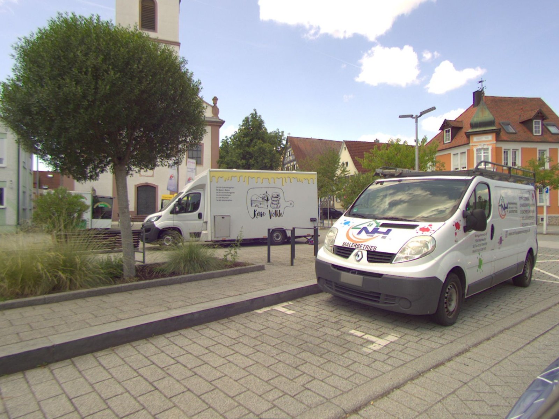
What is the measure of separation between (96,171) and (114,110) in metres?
1.76

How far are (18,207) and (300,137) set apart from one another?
172 ft

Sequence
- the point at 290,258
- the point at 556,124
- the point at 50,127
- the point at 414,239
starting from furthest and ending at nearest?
the point at 556,124
the point at 290,258
the point at 50,127
the point at 414,239

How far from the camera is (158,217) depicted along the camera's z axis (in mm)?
11803

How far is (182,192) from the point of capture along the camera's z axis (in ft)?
39.7

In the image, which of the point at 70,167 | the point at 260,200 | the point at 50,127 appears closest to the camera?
the point at 50,127

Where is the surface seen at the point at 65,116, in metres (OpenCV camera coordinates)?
(-3.24, -1.35, 5.13)

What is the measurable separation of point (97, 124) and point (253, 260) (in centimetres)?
464

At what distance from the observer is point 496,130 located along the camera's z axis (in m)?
31.8

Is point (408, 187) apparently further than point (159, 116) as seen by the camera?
Yes

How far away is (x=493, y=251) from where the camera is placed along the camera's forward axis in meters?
5.34

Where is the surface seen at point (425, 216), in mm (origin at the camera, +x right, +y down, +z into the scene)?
(1887, 87, 4554)

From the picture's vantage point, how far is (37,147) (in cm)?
535

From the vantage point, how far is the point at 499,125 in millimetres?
33746

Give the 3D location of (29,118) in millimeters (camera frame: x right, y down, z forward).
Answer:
(-3715, -1304, 5030)

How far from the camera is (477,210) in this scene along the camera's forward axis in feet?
15.1

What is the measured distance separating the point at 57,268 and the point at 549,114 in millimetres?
41606

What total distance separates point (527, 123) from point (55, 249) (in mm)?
41307

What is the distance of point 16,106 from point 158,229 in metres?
7.06

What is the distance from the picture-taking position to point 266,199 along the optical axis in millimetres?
13091

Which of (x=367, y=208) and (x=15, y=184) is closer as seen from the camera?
(x=367, y=208)

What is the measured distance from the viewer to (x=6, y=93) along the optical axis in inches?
183

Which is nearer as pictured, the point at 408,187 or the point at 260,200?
the point at 408,187
